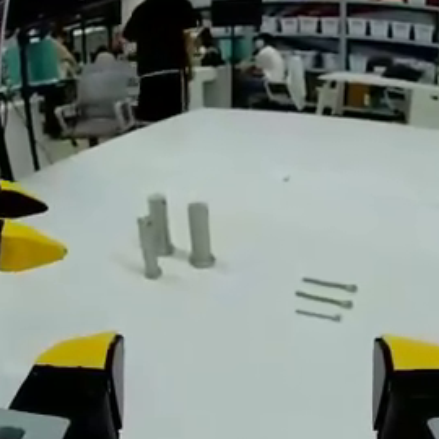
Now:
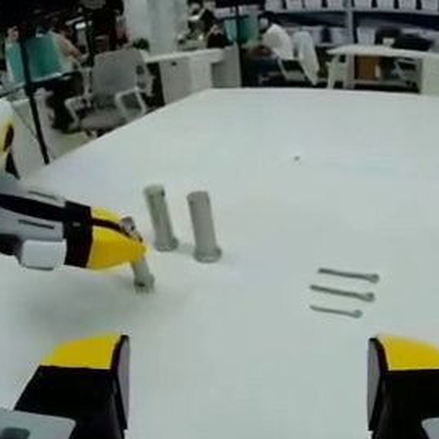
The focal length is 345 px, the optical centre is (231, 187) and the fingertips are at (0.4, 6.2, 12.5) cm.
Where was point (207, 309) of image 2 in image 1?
[200, 311]
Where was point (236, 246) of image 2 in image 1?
[229, 254]
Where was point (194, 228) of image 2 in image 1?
[191, 236]
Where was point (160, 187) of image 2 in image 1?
[162, 197]
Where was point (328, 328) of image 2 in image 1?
[313, 332]
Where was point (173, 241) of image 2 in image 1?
[169, 247]
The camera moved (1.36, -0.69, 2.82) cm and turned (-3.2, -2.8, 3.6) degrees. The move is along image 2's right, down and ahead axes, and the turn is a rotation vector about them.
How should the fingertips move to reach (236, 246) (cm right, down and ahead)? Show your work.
In image 1: (229, 254)
Lens distortion: small
Corrected for the turn = (229, 254) rotated by (3.2, 2.8, -3.6) degrees = (249, 234)
Disparity in x = 249 - 236 = 13 px
Pixels from centre = 249 - 231 = 18 px
Depth = (focal length * move right - pixels from centre * move ahead) / disparity = (345 * 1.36 - 18 * 2.82) / 13 = (469.2 - 50.76) / 13 = 418.44 / 13 = 32.2 cm
Right of the camera = (x - centre x) * depth / focal length = (236 - 231) * 32.2 / 345 = 0.5 cm
Down from the camera = (y - centre y) * depth / focal length = (246 - 187) * 32.2 / 345 = 5.5 cm
From the fingertips = (right, down, depth) - fingertips = (0.5, 5.5, 32.2) - (0.4, 6.2, 12.5) = (0.1, -0.7, 19.7) cm
Would closing now pinch that exact spot? no
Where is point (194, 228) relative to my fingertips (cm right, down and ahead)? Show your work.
In image 1: (191, 236)
Lens distortion: small
Corrected for the turn = (191, 236) rotated by (3.2, 2.8, -3.6) degrees = (211, 218)
Disparity in x = 211 - 194 = 17 px
Pixels from centre = 211 - 231 = -20 px
Depth = (focal length * move right - pixels from centre * move ahead) / disparity = (345 * 1.36 - (-20) * 2.82) / 17 = (469.2 - (-56.4)) / 17 = 525.6 / 17 = 30.9 cm
Right of the camera = (x - centre x) * depth / focal length = (194 - 231) * 30.9 / 345 = -3.3 cm
Down from the camera = (y - centre y) * depth / focal length = (228 - 187) * 30.9 / 345 = 3.7 cm
From the fingertips = (right, down, depth) - fingertips = (-3.3, 3.7, 30.9) - (0.4, 6.2, 12.5) = (-3.7, -2.5, 18.4) cm
Would closing now pinch that exact spot? no
